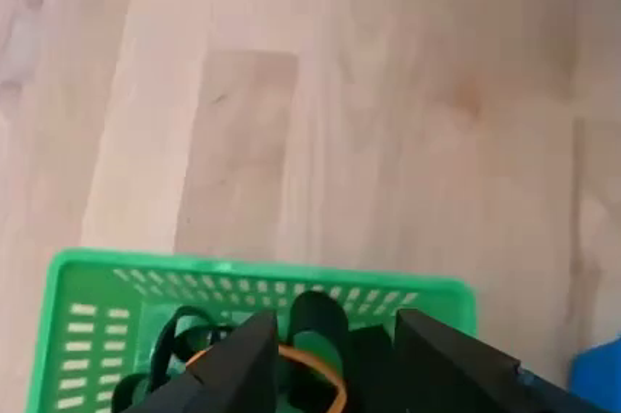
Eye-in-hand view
How far ahead along the tool axis is the green basket at pixel (x=118, y=293) from the TCP?
=> 8.2 cm.
How far is the blue basket at pixel (x=614, y=368) beyond where the jaws currently end, along the gripper axis?
=> 4.3 cm.
Which way and how far, horizontally and vertically, to line the fingers up with the blue basket at pixel (x=614, y=368)?
=> Right 10.2 cm, down 3.7 cm.
distance left right from fingers to the green basket at pixel (x=118, y=293)?
=> Left 8.4 cm.
